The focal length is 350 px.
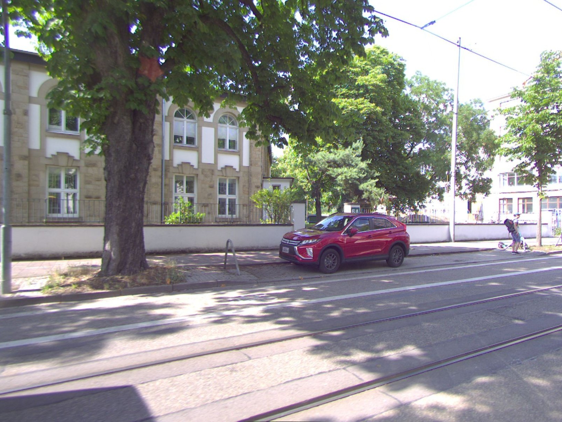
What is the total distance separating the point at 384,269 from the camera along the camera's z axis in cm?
1009

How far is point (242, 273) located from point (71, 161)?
11890 millimetres

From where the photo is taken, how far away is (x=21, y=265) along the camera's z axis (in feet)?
29.6

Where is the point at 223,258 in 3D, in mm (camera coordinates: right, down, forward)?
(-1585, 1249, 9537)

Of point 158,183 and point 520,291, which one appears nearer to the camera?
point 520,291

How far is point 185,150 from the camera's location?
18.6 m

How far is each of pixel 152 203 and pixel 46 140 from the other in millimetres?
5150

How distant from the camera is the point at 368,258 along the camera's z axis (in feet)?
39.7

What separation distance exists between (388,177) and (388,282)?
2117cm

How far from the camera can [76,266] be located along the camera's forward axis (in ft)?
27.5

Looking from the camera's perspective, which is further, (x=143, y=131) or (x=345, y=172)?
(x=345, y=172)

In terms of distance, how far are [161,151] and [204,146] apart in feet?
7.62

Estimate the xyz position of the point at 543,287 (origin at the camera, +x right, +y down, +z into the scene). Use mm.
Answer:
(5431, 1528, 7038)

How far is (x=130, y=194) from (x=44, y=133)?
36.1 feet

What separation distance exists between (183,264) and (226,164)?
10683 millimetres

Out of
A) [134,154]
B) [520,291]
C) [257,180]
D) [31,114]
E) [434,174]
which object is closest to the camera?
[520,291]

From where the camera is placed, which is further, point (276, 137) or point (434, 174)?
point (434, 174)

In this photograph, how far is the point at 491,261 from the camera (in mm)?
11635

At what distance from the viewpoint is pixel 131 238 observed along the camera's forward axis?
7.87 m

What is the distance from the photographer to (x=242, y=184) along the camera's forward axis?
20095mm

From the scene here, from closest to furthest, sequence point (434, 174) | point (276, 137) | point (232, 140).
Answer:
point (276, 137)
point (232, 140)
point (434, 174)

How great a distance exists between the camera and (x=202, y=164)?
1899 centimetres

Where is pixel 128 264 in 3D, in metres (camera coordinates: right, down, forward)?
(-3.39, 1.15, 7.75)
